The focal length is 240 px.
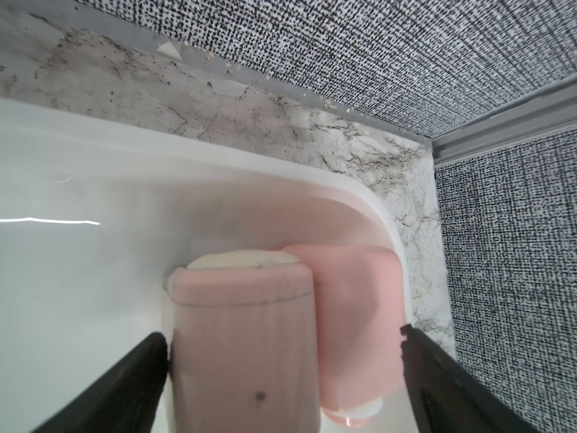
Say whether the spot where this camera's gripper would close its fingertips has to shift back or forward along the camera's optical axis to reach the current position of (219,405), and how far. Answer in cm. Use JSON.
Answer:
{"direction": "back", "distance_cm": 2.6}

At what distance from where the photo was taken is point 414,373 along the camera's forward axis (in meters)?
0.09

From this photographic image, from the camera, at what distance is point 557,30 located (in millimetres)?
208

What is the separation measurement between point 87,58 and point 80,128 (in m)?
0.10

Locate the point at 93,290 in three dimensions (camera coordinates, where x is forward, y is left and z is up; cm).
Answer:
(12.3, 10.0, -3.5)

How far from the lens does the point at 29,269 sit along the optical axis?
112 millimetres

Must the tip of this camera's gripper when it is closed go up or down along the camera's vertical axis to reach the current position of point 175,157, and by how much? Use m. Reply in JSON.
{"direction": "up", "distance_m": 0.069}

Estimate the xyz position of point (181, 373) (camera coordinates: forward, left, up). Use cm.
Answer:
(7.5, 3.3, -4.5)

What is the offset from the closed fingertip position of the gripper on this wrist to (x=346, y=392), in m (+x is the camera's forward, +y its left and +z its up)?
(0.006, -0.025, -0.020)

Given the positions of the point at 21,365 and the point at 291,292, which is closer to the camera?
the point at 291,292

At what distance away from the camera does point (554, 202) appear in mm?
290

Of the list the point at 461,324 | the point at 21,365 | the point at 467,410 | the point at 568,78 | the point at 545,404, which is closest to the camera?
the point at 467,410

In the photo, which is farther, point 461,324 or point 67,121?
point 461,324

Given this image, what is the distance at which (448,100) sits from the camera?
0.29m

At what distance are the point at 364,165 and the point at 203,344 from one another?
22.5 cm

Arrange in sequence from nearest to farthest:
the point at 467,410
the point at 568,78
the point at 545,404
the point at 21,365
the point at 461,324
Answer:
the point at 467,410 < the point at 21,365 < the point at 568,78 < the point at 545,404 < the point at 461,324

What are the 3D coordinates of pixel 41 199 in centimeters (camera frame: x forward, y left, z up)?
(11.6, 12.1, 0.8)

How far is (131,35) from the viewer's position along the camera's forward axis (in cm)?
15.6

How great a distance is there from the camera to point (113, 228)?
0.13 metres

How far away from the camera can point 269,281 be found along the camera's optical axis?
0.261ft

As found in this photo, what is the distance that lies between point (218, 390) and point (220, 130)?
0.15 meters

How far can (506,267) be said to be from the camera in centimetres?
32.4

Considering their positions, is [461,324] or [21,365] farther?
[461,324]

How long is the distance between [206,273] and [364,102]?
27.1 cm

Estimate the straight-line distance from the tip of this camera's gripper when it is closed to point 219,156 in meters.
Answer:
0.08

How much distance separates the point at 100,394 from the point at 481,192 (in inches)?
17.36
